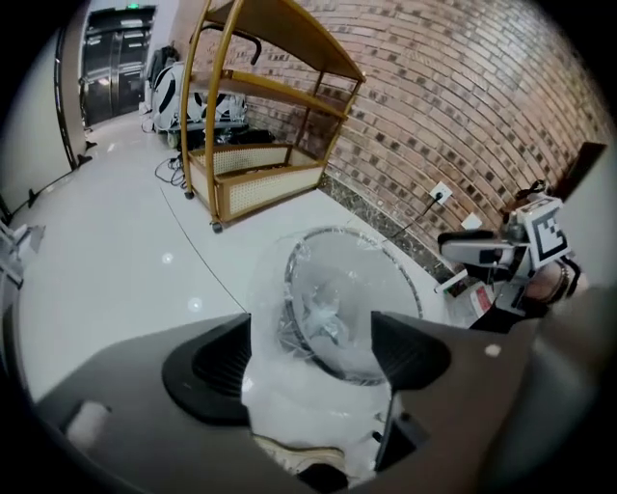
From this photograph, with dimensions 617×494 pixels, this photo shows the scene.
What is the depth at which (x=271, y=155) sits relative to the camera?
75.9 cm

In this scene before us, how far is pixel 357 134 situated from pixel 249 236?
74.3 cm

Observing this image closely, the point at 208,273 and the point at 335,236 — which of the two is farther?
the point at 208,273

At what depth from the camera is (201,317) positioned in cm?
28.6

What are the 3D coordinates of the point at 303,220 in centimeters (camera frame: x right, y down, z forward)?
(-4.4, -11.1, 65.9)

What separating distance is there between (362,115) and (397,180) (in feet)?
1.289

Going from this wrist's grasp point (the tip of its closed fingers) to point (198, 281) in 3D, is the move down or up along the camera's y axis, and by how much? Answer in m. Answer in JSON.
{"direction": "down", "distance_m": 0.048}

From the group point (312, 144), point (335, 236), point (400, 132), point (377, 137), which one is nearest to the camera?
point (335, 236)

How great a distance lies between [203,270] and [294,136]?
0.947 m

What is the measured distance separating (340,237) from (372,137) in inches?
27.50

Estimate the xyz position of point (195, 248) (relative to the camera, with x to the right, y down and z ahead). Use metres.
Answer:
(-0.373, 0.012, 0.389)

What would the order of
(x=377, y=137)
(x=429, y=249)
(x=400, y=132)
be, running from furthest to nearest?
(x=429, y=249) > (x=377, y=137) > (x=400, y=132)

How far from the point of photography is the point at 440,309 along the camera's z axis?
60.5cm

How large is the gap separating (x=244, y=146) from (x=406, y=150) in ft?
2.558

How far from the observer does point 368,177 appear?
2.429 ft

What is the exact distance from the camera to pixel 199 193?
456mm

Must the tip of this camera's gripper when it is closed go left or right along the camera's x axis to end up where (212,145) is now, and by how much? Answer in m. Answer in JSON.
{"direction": "left", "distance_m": 0.246}

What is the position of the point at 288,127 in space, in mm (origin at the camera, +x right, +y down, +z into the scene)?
(-162, -786, 821)

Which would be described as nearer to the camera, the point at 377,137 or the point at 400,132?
the point at 400,132

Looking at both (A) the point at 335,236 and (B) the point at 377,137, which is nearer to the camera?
(A) the point at 335,236

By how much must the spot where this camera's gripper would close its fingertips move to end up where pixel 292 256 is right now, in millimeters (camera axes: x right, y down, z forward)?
(-34, -39, 75)

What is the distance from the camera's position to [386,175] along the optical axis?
685 mm

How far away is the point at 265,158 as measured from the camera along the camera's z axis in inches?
29.08

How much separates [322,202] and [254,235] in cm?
47.5

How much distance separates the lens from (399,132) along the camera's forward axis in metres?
0.542

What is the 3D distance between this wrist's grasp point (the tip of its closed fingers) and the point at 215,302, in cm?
35.2

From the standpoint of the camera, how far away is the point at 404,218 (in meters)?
0.739
